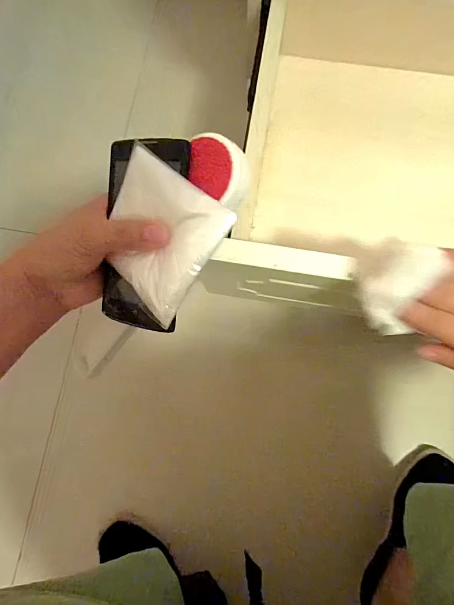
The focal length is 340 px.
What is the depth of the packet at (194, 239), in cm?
22.1
